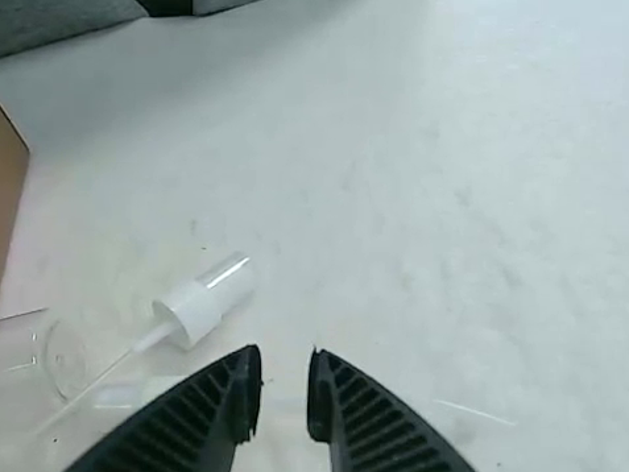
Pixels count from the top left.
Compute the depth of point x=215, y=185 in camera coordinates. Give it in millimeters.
roughly 307 millimeters

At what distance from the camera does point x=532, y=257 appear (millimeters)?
roughly 240 millimeters

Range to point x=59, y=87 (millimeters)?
roughly 403 millimeters

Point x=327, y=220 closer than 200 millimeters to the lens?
no

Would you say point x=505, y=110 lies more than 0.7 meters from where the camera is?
no

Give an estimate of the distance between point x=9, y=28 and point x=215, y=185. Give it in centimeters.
roughly 21.7 centimeters

